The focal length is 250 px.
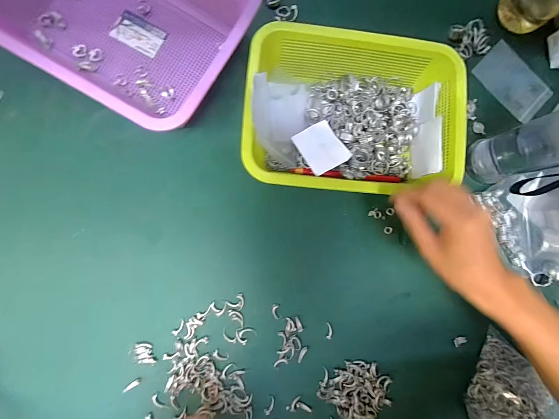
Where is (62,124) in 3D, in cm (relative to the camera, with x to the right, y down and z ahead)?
(-29.4, -11.6, 34.3)

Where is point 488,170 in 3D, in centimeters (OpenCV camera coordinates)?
(31.0, -5.8, 37.5)

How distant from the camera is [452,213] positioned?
21.9 cm

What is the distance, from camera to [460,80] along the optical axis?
31.5 cm

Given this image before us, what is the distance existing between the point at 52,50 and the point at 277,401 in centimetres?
55.8

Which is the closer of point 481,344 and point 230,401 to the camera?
point 230,401

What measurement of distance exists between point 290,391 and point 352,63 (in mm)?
452

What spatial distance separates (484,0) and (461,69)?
0.192 m

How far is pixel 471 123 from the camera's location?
1.298 feet

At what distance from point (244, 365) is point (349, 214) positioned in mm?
251

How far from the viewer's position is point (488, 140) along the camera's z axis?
37.4cm

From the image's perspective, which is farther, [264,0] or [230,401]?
[264,0]

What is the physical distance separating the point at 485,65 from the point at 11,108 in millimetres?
694

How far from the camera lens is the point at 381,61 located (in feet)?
1.132

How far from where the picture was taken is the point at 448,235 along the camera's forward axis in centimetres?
22.1

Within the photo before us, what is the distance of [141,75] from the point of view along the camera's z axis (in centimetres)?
34.9

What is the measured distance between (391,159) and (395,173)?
22 millimetres

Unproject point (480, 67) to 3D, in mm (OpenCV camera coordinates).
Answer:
(319, -226, 402)

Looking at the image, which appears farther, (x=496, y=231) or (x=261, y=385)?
(x=496, y=231)

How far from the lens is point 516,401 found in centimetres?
32.3

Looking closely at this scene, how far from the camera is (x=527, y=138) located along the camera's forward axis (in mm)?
337
